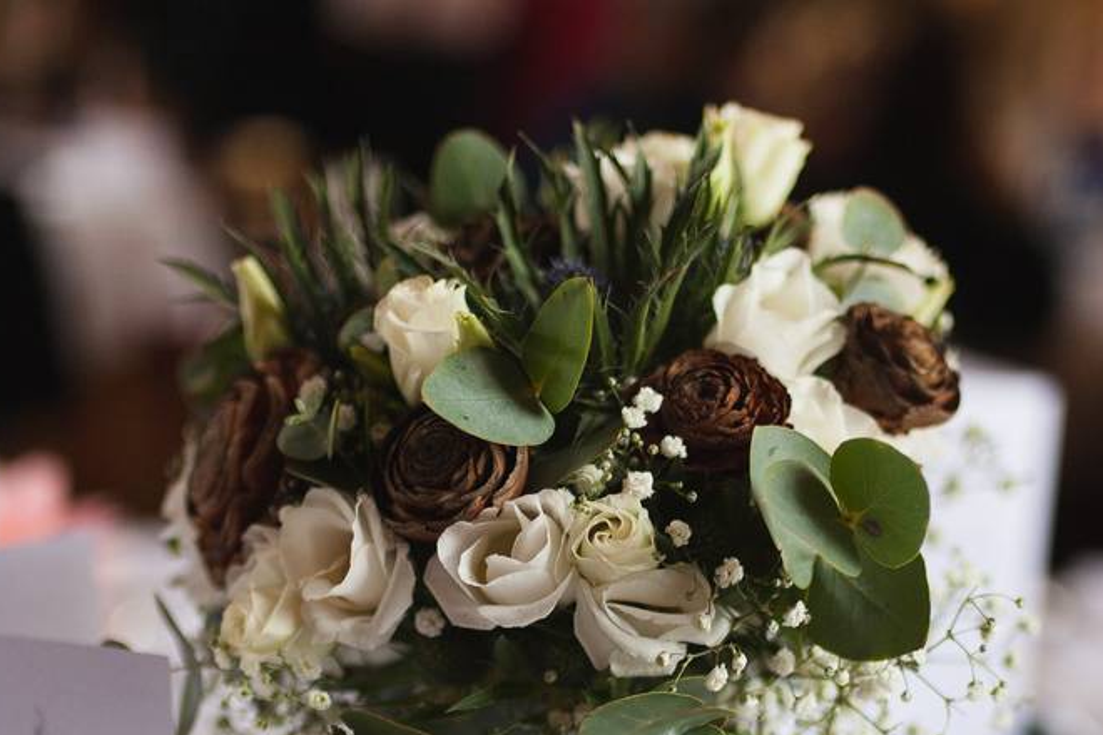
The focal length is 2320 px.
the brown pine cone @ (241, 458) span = 6 centimeters
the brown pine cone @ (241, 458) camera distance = 61 centimeters
